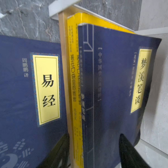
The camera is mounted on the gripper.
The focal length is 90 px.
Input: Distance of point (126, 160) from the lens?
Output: 7.1 centimeters.
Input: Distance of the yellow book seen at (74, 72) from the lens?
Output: 12.2 centimeters.
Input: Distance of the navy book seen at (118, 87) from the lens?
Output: 11.2 centimeters.
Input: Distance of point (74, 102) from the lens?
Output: 13.4 centimeters.
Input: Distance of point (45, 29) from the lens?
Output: 13.5 centimeters.
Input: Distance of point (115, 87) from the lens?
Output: 10.9 centimeters.
